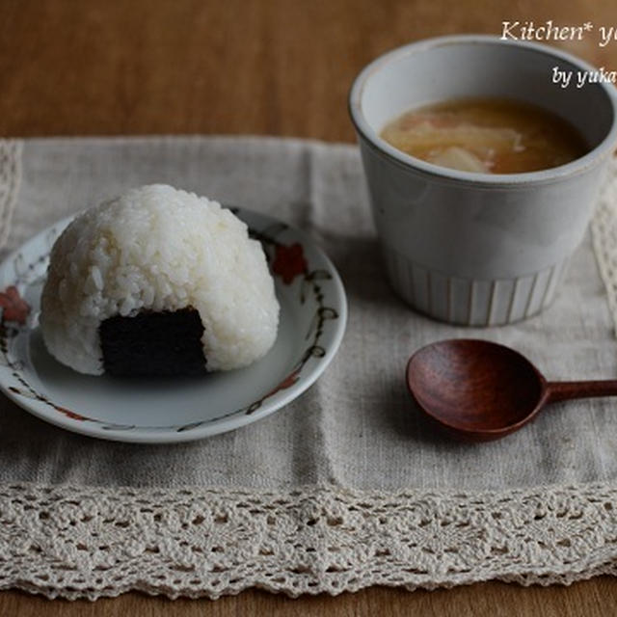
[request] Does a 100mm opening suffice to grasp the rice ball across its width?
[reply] Yes
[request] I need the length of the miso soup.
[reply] 78mm
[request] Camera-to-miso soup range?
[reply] 609mm
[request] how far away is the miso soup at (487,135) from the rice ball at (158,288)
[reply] 152mm
